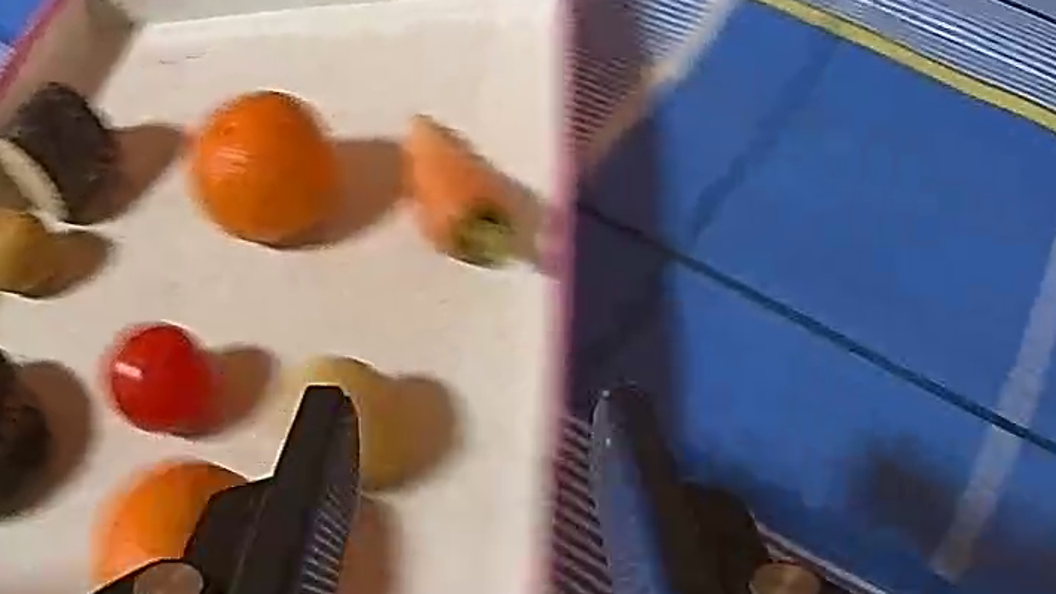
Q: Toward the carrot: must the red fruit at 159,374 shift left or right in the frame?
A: right
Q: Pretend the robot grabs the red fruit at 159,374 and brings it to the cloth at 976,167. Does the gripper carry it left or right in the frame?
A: right
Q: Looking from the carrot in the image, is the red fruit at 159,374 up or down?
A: down
